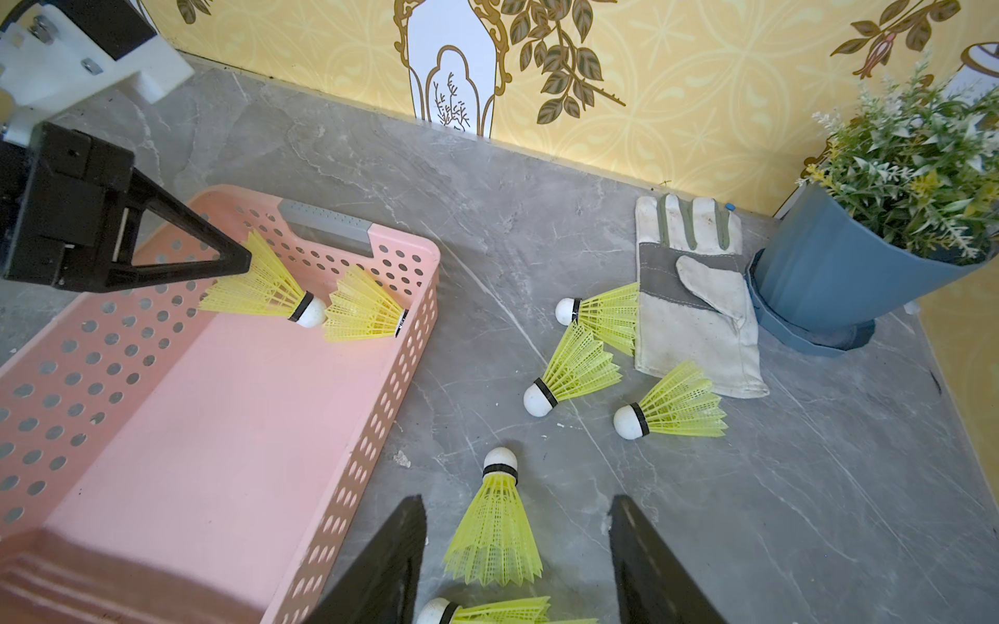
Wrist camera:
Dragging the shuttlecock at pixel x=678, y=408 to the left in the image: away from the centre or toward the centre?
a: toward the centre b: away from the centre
a: toward the centre
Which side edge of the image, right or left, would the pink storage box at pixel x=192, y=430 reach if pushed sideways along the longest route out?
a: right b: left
a: right
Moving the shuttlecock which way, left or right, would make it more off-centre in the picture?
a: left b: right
b: right
